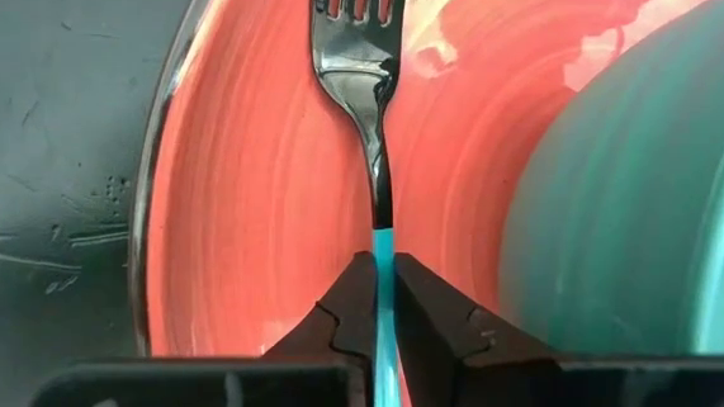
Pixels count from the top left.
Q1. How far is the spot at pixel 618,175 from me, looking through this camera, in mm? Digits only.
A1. 72

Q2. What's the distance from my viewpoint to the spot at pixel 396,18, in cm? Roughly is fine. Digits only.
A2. 10

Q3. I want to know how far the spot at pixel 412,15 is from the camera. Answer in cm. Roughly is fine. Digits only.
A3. 10

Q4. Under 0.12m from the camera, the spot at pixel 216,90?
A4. Yes.

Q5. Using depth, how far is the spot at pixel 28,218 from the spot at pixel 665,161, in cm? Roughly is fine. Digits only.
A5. 13

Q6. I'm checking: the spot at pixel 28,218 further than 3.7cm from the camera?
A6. Yes.

